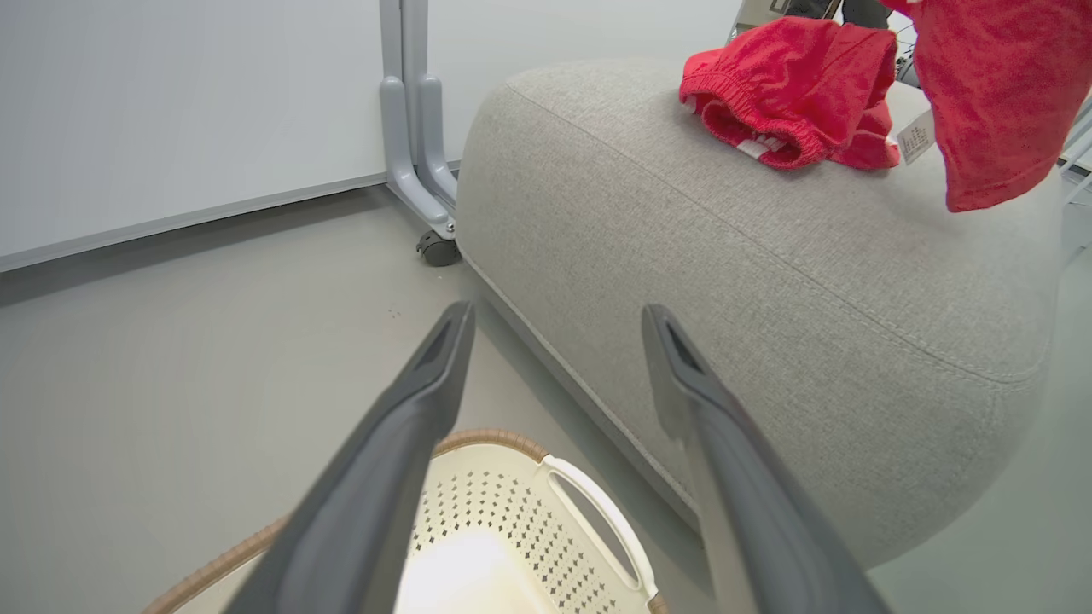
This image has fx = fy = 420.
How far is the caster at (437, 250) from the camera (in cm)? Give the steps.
Actual span ≈ 6.9 cm
Endpoints: (419, 242), (457, 260)
Span in the image = sqrt((457 - 419)^2 + (260 - 242)^2) = 42 px
Depth = focal length * actual span / span in the image = 420 * 6.9 / 42 = 69.0 cm
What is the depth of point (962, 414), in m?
0.225
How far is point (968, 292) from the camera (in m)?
0.252
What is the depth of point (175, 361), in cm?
48.4
